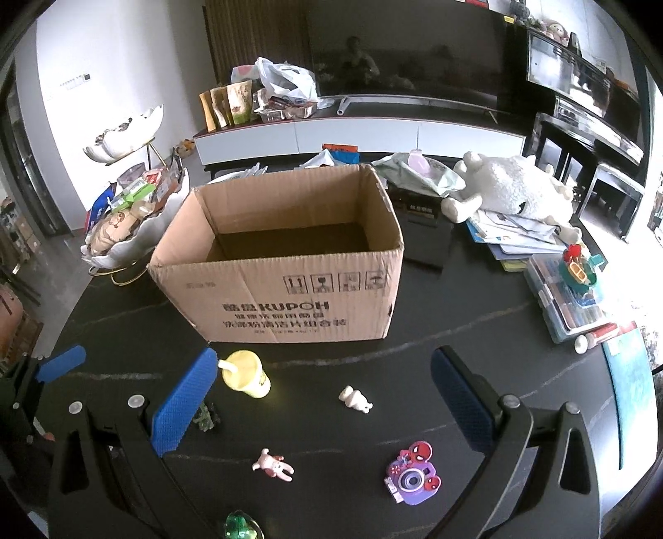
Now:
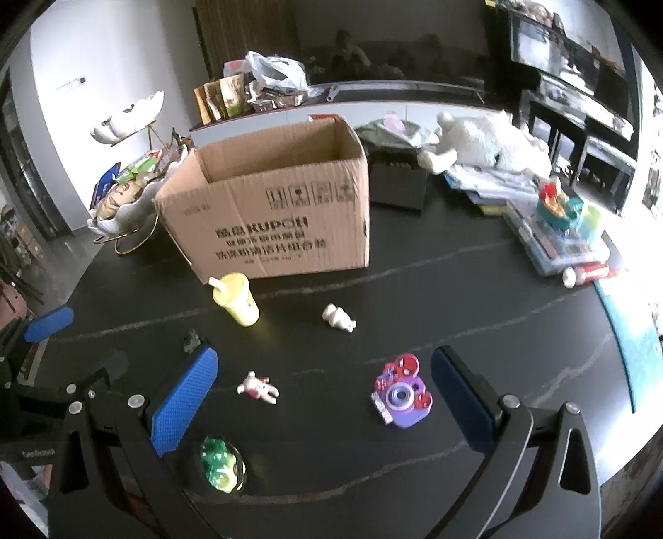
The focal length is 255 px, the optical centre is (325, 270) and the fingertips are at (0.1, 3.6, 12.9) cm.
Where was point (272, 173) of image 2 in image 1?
[291, 258]
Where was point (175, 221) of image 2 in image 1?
[176, 292]
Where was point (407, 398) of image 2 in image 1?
[418, 483]
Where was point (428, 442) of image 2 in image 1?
[434, 515]
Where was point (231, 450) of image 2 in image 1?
[251, 525]
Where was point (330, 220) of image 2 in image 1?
[354, 304]
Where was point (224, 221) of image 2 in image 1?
[233, 298]
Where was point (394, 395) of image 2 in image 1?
[407, 480]
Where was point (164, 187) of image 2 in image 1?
[161, 244]
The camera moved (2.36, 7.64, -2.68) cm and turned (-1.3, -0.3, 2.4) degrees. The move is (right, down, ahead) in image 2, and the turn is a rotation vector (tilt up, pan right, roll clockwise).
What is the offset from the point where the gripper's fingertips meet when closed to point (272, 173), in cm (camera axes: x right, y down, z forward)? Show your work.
Same point in image 1: (291, 258)
Lens distortion: too large to triangulate
Estimated depth ≈ 21.3 cm
Right of the camera ≈ -4.8 cm
Down from the camera ≈ -8.7 cm
Offset = (right, down, depth) − fingertips = (-4.8, -8.7, 21.3) − (0.1, 3.6, 12.9) = (-4.9, -12.3, 8.4) cm
Between the fingers? no
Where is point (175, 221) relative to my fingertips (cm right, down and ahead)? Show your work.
Same point in image 1: (176, 292)
Lens distortion: too large to triangulate
Estimated depth ≈ 24.6 cm
Right of the camera ≈ -16.7 cm
Down from the camera ≈ -5.4 cm
Offset = (right, down, depth) − fingertips = (-16.7, -5.4, 24.6) − (0.1, 3.6, 12.9) = (-16.8, -9.0, 11.7) cm
Between the fingers? no
